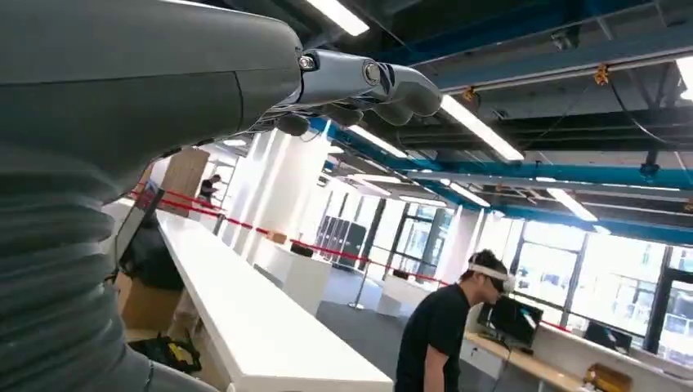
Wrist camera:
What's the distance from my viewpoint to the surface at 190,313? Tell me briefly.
Estimated at 3.1 ft.
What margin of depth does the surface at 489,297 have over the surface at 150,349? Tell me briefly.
Just about 3.6 ft.
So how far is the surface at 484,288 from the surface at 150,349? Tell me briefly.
Straight line: 5.2 ft.
